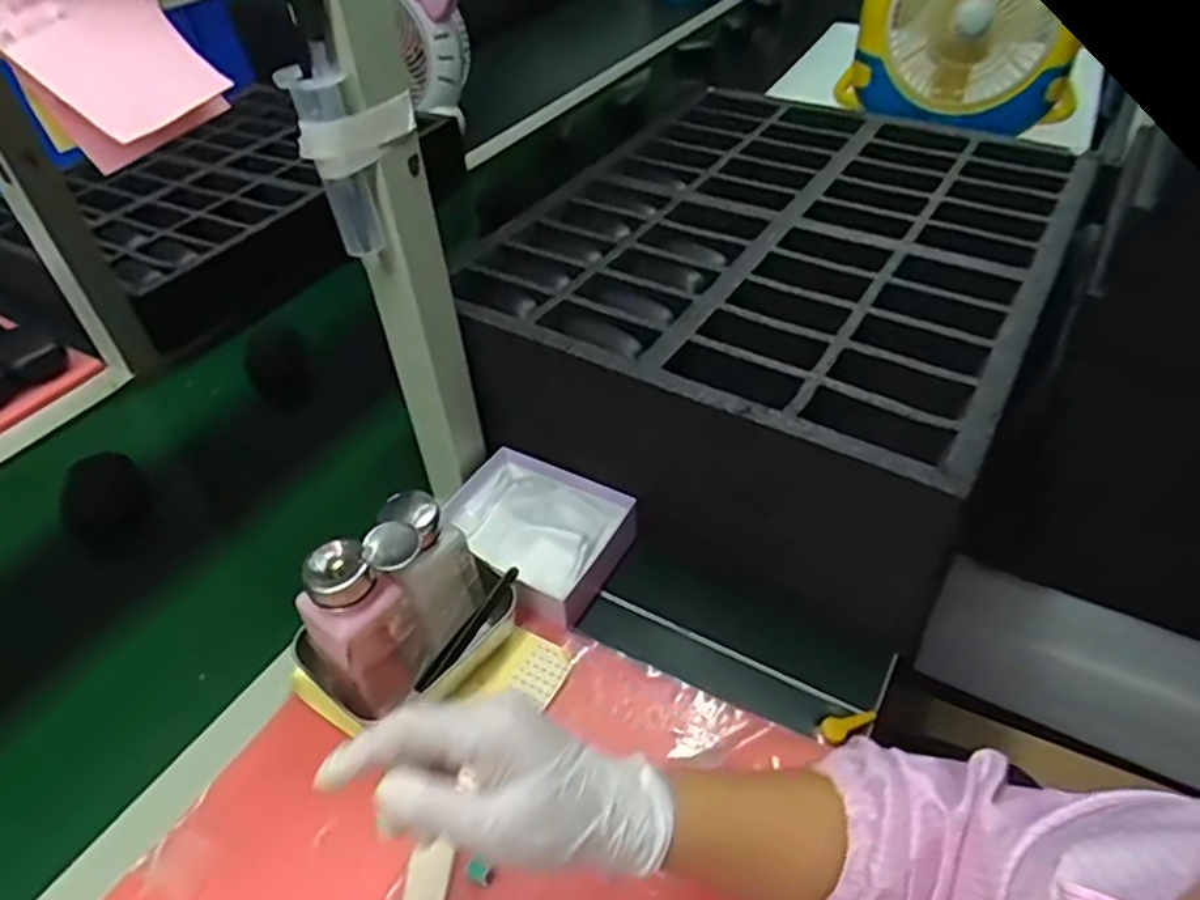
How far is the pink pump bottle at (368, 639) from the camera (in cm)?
47.3
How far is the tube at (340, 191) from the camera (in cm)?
44.7
